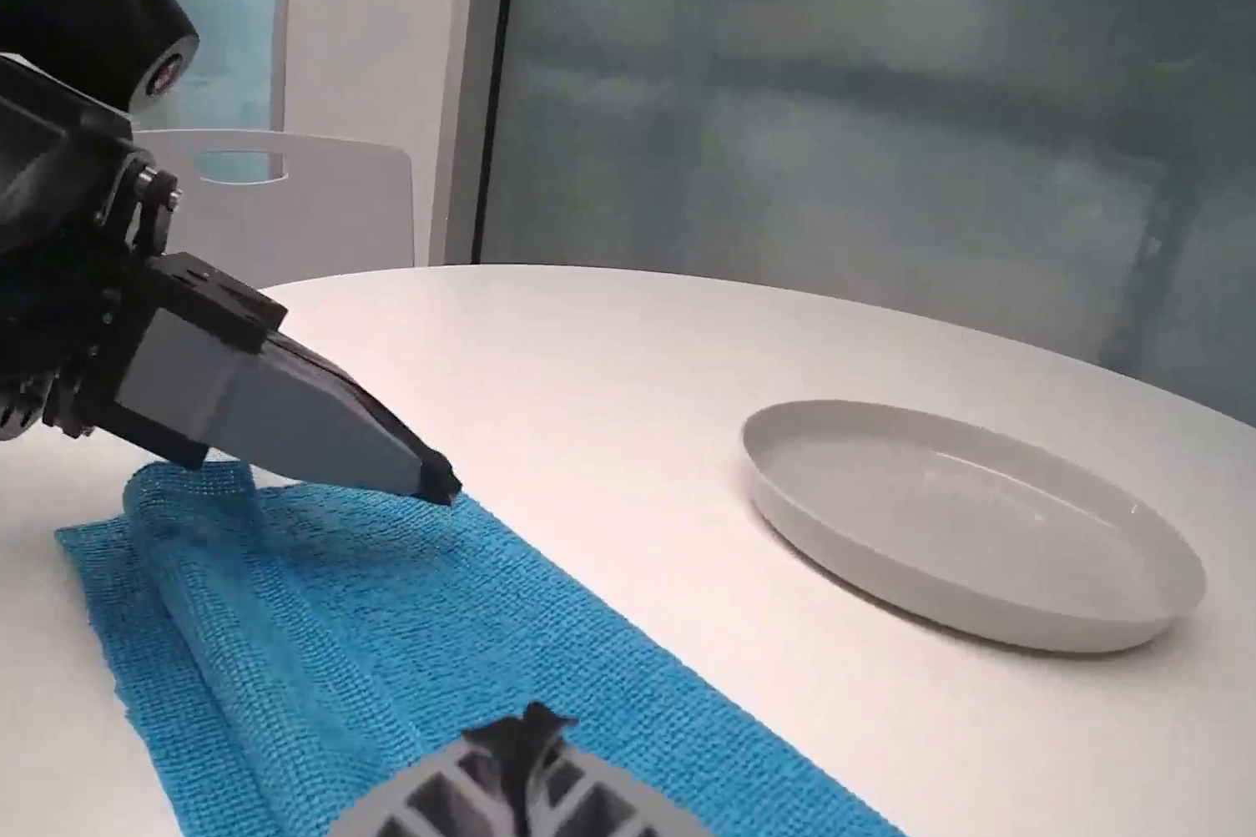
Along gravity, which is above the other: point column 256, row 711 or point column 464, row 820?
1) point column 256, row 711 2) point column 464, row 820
2
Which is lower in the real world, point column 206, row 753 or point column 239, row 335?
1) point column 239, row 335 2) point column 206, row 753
2
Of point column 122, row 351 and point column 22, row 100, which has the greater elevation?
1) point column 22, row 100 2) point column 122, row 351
1
